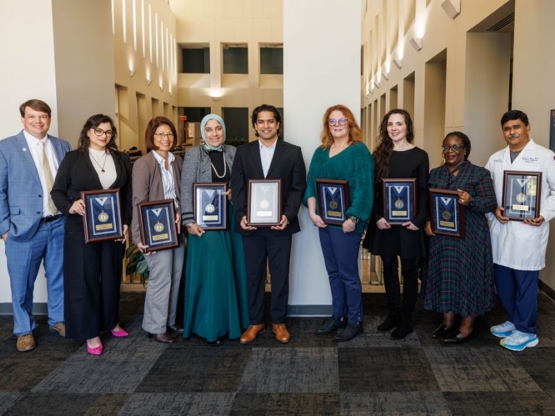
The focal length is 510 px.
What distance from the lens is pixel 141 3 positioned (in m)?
17.9

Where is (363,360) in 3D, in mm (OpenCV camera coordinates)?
(660, 1164, 3877)

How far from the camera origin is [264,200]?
13.4 feet

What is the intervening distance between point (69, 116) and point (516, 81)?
5.21 meters

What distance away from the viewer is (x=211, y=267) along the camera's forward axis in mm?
4215

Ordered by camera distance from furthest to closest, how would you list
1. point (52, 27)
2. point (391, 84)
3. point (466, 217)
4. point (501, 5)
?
point (391, 84) → point (501, 5) → point (52, 27) → point (466, 217)

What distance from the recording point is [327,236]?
4.29 meters

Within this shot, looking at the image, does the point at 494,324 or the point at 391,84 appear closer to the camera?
the point at 494,324

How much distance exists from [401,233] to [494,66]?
18.3ft

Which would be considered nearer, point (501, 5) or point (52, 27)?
point (52, 27)

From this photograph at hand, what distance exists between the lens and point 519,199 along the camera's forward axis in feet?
12.8

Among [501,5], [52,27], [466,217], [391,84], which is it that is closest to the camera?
[466,217]

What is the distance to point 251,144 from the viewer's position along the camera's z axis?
4203 millimetres

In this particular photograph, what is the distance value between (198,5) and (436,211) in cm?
2305

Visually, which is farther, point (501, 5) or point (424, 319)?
point (501, 5)

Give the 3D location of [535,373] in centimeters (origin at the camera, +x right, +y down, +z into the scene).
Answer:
(184, 118, 361)

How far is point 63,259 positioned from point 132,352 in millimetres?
967

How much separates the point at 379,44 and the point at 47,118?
17.2 meters

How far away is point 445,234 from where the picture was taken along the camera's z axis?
4.03 metres

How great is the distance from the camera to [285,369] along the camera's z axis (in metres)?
3.74

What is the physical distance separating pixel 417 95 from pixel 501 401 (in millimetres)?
10197

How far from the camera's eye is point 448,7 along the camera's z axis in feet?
29.5

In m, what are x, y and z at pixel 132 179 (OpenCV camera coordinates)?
(-1.18, -0.23, 4.13)
